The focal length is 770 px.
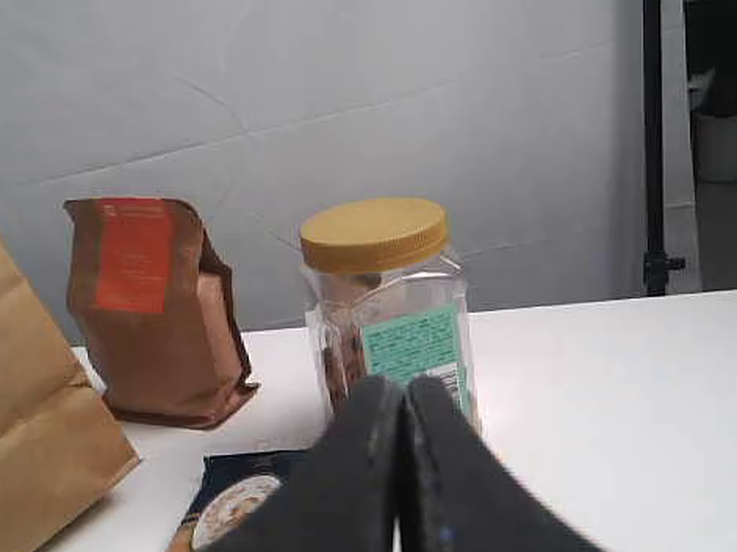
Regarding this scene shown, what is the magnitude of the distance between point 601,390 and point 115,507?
0.343 meters

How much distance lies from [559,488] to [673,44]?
0.580 m

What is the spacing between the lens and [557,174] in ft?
2.950

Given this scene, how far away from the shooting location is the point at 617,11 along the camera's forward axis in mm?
823

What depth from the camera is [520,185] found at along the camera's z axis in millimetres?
910

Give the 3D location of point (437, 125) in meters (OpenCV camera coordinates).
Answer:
(0.081, -0.176, 0.895)

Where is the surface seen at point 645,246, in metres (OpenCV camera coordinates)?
(0.334, -0.036, 0.925)

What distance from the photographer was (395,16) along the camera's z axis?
0.853 meters

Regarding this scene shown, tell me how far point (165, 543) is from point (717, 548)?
0.312 metres

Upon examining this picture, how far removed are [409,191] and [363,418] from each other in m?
0.839

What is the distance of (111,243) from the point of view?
58.9cm

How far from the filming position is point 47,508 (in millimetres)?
473

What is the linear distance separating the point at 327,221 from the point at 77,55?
0.573 m

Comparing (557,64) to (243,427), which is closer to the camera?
(243,427)

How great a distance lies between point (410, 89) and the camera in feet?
2.895

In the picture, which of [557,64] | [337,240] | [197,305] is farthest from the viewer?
[557,64]

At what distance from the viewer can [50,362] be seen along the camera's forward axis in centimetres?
47.4

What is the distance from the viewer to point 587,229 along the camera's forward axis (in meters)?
0.920

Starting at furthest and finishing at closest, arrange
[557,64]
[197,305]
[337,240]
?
1. [557,64]
2. [197,305]
3. [337,240]

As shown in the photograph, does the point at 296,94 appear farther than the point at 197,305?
Yes

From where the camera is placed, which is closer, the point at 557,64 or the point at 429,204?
the point at 429,204

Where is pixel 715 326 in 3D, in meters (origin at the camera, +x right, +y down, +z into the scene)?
(0.281, 0.040, 0.621)

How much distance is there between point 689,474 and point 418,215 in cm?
22.3
